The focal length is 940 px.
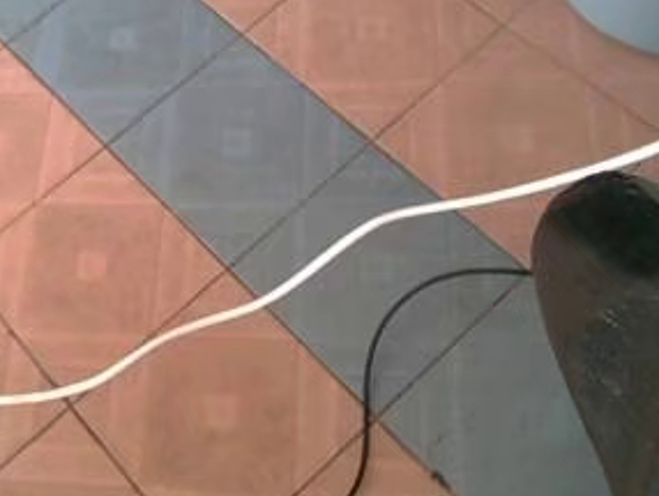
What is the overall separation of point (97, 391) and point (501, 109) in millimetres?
475

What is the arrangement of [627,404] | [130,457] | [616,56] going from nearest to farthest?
1. [627,404]
2. [130,457]
3. [616,56]

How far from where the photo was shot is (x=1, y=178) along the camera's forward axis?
95.0 centimetres

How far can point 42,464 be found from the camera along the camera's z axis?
84.1cm

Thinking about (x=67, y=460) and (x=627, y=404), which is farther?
(x=67, y=460)

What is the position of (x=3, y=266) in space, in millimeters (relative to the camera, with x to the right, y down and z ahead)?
(-326, 19, 914)

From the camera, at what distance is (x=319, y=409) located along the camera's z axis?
0.85 meters

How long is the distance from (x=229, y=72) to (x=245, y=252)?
206mm

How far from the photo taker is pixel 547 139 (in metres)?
0.94

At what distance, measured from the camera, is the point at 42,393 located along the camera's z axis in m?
0.87

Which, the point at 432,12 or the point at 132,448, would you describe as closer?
the point at 132,448

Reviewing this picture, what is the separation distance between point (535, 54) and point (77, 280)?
1.675 ft

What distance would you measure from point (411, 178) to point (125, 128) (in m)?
0.30

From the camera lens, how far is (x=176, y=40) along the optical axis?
100.3cm

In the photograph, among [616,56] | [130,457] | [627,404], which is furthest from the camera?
[616,56]

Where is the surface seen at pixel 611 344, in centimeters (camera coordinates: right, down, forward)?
(2.5, 0.8, 9.0)

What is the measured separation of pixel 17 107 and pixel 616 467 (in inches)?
38.40

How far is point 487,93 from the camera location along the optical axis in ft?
3.15

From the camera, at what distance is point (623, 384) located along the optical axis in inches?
3.50

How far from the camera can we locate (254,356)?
872 millimetres

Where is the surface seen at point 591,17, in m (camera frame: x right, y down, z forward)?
(0.260, -0.234, 0.983)

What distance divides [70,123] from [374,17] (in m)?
0.34
